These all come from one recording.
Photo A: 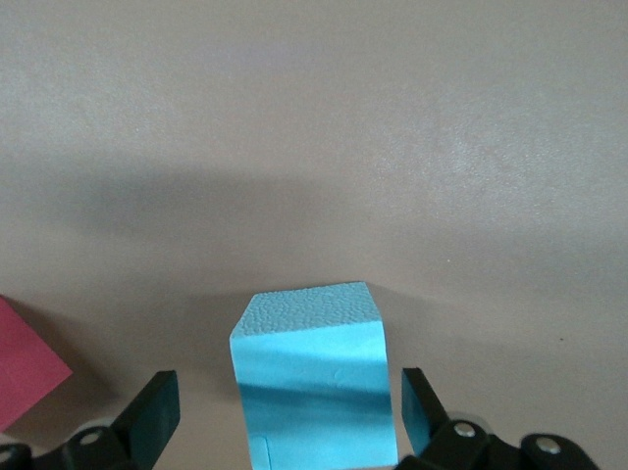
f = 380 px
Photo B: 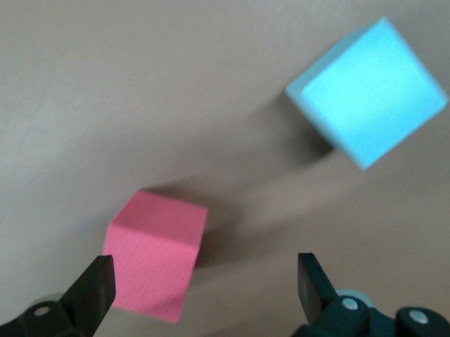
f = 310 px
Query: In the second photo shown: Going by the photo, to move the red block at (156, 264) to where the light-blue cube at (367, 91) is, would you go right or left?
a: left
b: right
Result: b
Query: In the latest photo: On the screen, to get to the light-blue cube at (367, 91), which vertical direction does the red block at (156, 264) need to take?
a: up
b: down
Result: a
